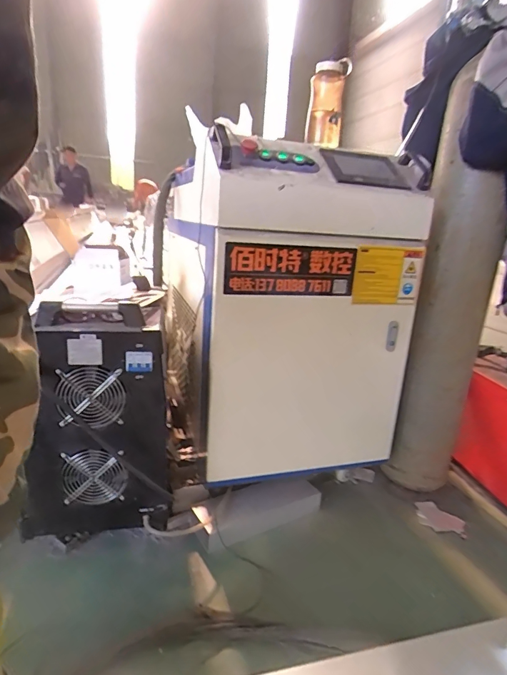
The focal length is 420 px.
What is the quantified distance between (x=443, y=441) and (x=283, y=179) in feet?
2.782

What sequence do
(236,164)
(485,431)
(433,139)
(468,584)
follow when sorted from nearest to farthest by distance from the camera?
(236,164), (468,584), (433,139), (485,431)

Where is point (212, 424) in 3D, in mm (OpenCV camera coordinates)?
(-103, 217, 1041)

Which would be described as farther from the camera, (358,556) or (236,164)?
(358,556)

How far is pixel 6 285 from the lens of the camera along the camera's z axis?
0.934 ft

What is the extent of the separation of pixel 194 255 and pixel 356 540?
0.919m

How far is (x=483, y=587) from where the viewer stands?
3.200 ft

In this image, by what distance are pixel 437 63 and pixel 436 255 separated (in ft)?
1.648

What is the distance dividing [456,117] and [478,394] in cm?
81.8

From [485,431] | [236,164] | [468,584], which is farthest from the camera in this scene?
[485,431]

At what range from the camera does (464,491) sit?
4.286ft

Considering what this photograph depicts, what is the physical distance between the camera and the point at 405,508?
1.211 m

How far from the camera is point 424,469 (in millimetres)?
1240

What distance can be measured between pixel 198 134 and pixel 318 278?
0.677 meters

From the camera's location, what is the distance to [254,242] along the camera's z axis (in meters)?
0.912

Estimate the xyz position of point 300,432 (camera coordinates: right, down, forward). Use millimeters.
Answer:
(128, 255, 1119)

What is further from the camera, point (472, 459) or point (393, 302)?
point (472, 459)

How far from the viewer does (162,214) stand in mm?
1493

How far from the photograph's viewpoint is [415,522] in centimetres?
116.9

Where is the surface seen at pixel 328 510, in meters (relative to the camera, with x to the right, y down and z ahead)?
(0.210, 0.487, 1.168)

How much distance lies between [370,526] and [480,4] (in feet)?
4.509

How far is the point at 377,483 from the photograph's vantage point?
1.326 metres

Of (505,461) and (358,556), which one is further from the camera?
(505,461)
